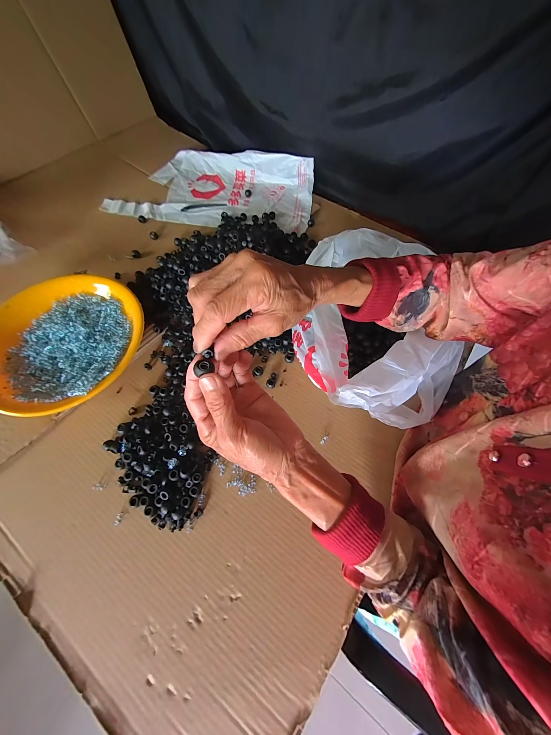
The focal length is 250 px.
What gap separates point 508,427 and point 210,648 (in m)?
0.373

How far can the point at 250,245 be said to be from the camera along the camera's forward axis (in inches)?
18.23

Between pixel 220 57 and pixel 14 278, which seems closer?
pixel 14 278

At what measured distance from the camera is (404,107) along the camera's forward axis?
42.7 centimetres

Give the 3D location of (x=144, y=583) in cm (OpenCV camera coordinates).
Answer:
(-15.4, 25.5, 30.6)

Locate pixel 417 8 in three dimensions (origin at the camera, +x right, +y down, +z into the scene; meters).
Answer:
(0.210, -0.530, 0.366)

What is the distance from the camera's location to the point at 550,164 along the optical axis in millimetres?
375

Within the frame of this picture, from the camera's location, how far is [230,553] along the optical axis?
31.8cm

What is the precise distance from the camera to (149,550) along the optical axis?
1.049 feet

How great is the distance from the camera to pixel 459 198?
1.539 ft

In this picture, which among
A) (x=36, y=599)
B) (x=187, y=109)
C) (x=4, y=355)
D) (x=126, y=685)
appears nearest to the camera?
(x=126, y=685)

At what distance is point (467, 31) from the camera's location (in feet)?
1.266

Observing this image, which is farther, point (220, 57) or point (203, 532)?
point (220, 57)

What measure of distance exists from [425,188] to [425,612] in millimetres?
648

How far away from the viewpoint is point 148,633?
0.286 m

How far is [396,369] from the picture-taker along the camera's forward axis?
0.290m

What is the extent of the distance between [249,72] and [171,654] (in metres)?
0.958

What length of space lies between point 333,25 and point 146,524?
2.679 ft

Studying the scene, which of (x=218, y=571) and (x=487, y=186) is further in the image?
(x=487, y=186)

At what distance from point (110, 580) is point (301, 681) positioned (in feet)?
0.779

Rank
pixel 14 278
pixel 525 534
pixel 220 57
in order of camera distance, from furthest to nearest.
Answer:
pixel 220 57 → pixel 14 278 → pixel 525 534

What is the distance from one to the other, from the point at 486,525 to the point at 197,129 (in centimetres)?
101.4

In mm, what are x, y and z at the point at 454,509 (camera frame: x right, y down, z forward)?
(160, 126, 227)
